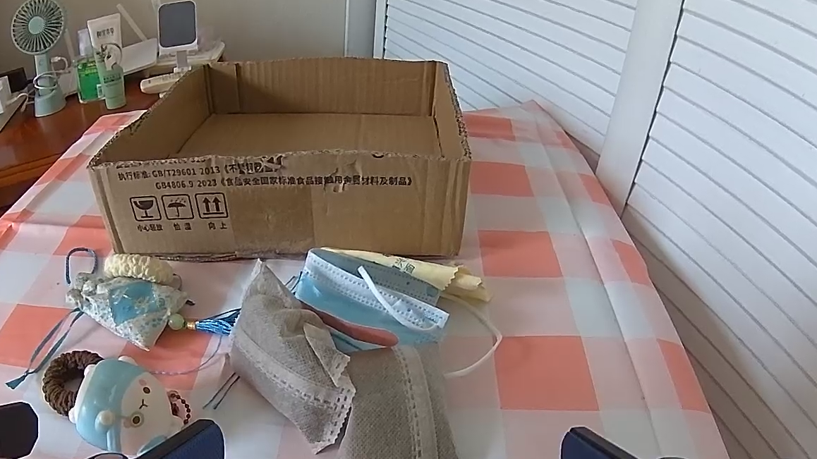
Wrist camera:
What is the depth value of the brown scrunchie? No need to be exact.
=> about 261 mm
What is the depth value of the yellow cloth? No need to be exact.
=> about 296 mm
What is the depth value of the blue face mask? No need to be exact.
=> about 281 mm
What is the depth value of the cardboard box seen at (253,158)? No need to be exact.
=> about 305 mm
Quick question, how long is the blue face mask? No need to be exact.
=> about 84 mm
